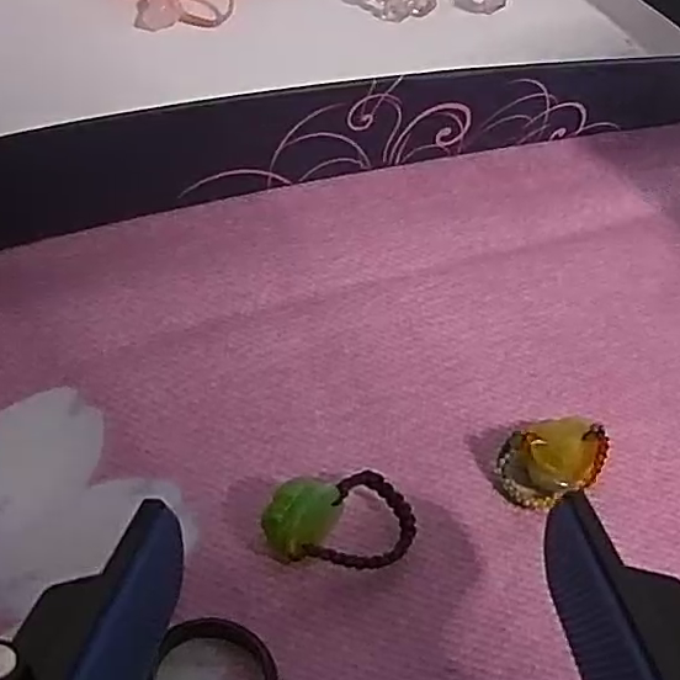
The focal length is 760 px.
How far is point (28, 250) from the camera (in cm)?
17.0
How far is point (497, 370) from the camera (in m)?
0.170
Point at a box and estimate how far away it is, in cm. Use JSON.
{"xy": [586, 36], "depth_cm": 30.3}
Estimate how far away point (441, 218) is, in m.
0.203
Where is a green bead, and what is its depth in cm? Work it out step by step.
Location: (298, 514)
Opposite edges: (279, 555), (317, 479)
Span in the image = sqrt((317 - 279)^2 + (555 - 479)^2) = 85 px
Physical span ≈ 1.5 cm
Distance from the camera = focal length * physical span / span in the image = 760 * 1.5 / 85 = 13.4 cm
